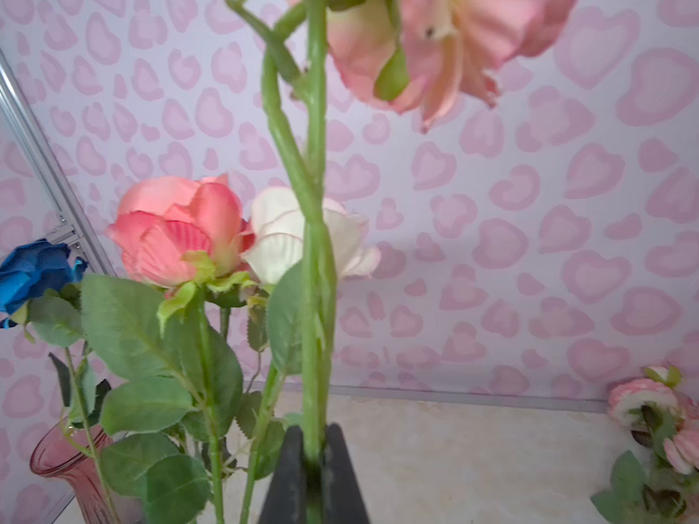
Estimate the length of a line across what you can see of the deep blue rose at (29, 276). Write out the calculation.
Real span ≈ 3.9 cm
Opposite edges: (16, 248), (39, 296)
Span in the image = sqrt((39 - 16)^2 + (296 - 248)^2) = 53 px
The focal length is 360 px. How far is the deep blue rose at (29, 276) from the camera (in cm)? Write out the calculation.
Depth = focal length * real span / span in the image = 360 * 3.9 / 53 = 26.5 cm
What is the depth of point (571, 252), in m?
0.471
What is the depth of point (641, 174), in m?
0.411
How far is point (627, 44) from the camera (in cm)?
37.3
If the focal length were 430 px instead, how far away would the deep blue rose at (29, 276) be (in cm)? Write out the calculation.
Depth = focal length * real span / span in the image = 430 * 3.9 / 53 = 31.6 cm
